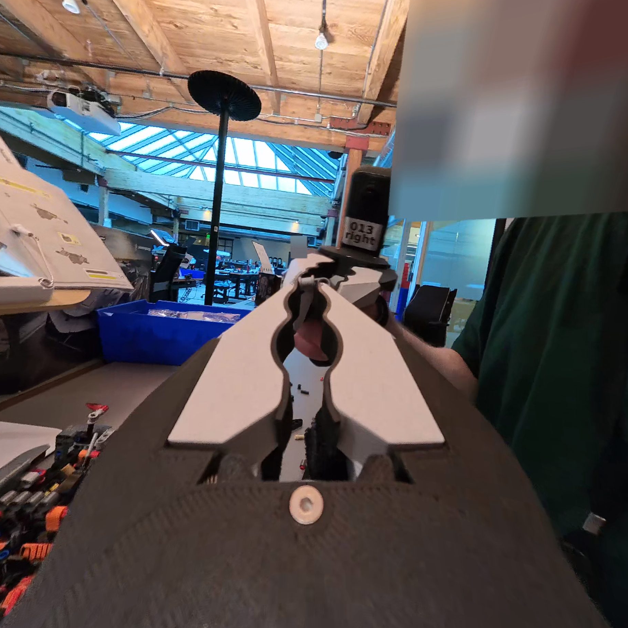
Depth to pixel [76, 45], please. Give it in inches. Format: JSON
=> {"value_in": 132.4}
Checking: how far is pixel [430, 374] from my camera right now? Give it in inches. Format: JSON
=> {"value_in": 3.2}
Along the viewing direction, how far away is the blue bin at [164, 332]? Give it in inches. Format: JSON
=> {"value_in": 21.3}
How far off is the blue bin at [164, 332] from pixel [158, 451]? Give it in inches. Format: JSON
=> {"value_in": 21.6}
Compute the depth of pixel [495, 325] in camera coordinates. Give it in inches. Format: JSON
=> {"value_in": 13.3}
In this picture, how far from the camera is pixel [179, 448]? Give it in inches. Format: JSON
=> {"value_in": 2.4}
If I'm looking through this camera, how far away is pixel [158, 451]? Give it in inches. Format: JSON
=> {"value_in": 2.4}
